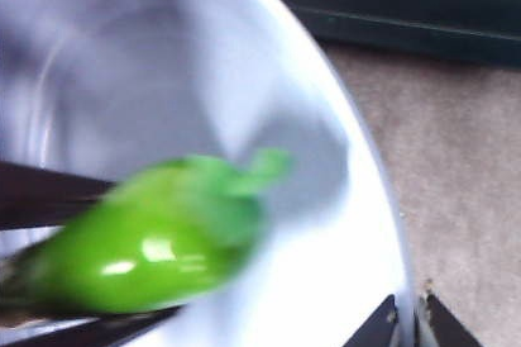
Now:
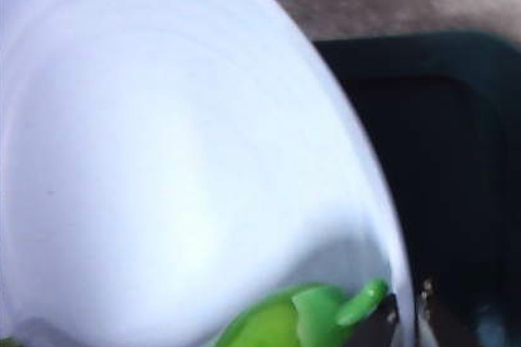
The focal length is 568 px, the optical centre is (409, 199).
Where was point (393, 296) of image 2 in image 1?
on the gripper
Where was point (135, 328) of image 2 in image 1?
out of view
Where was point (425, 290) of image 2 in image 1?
on the gripper
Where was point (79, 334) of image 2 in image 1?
out of view
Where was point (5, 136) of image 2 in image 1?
out of view
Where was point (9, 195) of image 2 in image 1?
out of view
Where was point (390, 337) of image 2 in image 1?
on the gripper
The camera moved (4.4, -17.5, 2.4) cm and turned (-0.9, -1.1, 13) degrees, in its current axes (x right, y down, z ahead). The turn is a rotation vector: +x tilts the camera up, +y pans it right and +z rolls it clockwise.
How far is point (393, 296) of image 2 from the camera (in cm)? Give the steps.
In image 1: it moves with the camera, so can't triangulate
Depth by eye ~ 12.4 cm
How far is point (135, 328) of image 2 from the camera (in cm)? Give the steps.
In image 1: out of view, so can't triangulate
Depth by eye ~ 17.7 cm
